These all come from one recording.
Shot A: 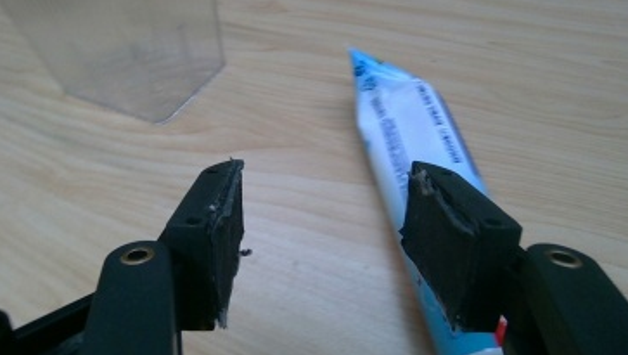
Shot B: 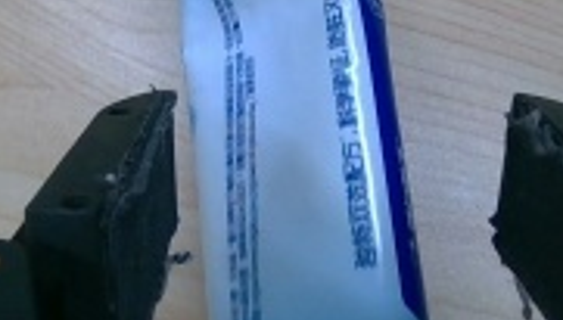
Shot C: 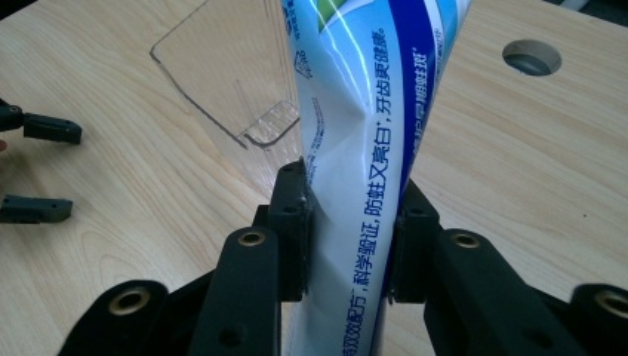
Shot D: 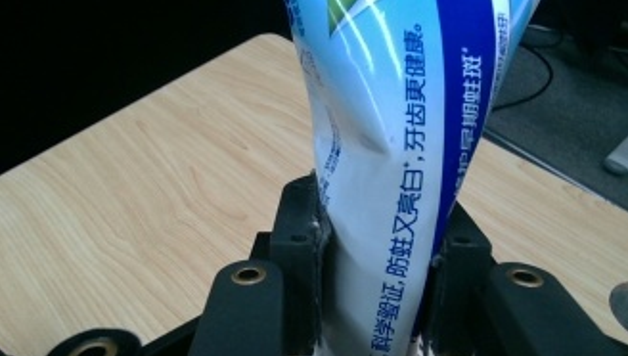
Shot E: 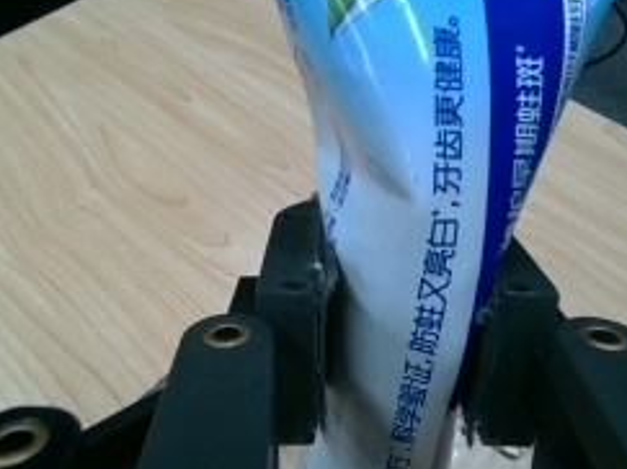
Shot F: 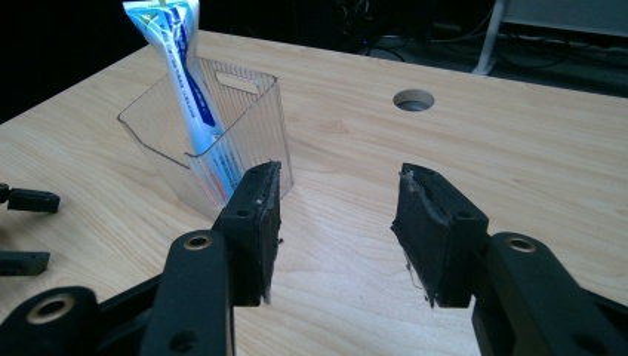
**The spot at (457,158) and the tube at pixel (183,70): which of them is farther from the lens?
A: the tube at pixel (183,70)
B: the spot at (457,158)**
B

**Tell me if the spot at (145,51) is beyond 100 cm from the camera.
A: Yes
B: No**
B

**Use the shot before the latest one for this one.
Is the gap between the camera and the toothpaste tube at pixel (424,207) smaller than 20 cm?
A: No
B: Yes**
B

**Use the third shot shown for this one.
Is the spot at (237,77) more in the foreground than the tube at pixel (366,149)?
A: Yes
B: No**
B

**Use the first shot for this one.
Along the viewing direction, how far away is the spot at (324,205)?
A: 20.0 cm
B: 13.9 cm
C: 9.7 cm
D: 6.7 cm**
A

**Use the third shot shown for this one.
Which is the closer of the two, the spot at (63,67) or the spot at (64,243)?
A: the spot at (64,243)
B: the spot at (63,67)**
A

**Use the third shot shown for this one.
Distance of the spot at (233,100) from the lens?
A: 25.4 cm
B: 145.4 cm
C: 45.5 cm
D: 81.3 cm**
A

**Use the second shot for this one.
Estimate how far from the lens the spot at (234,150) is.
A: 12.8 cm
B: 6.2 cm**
A

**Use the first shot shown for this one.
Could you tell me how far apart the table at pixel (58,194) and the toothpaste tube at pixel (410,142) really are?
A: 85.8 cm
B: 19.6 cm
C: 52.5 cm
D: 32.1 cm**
B

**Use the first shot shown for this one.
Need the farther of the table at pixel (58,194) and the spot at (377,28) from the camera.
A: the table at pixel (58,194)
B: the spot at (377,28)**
B

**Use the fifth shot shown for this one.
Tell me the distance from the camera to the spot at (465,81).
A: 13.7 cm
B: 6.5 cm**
B

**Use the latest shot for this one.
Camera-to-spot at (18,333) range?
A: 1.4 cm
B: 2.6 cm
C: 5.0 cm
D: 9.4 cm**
C

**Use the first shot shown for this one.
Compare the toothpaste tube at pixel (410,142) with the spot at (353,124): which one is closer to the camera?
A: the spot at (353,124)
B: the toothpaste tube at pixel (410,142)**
B

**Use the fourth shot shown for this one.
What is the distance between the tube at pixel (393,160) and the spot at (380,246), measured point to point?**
1.6 cm

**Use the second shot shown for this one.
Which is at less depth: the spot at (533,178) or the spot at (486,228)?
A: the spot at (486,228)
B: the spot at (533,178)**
B

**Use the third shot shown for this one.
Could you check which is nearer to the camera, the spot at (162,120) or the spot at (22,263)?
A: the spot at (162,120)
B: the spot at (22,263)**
B

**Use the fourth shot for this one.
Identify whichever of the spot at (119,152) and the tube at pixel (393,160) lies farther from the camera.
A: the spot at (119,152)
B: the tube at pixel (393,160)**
A

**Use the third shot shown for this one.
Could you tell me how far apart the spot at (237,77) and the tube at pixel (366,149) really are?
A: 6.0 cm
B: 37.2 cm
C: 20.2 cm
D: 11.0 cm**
C

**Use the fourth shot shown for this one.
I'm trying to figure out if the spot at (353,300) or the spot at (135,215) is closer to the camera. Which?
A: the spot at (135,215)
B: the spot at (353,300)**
B

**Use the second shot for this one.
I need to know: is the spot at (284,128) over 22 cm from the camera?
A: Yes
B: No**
B

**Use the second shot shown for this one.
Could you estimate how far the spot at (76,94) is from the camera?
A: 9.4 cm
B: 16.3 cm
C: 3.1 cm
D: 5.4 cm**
B

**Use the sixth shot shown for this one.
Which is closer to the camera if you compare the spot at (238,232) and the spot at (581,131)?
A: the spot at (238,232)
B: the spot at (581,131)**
A

